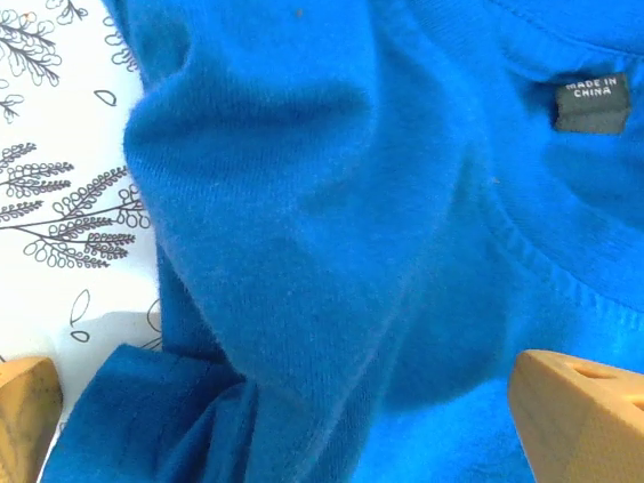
how much distance between gripper fingers and the small black tag
Answer:
Approx. 102 millimeters
how much distance between gripper fingers and the blue cloth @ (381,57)
Answer:
Approx. 70 millimeters
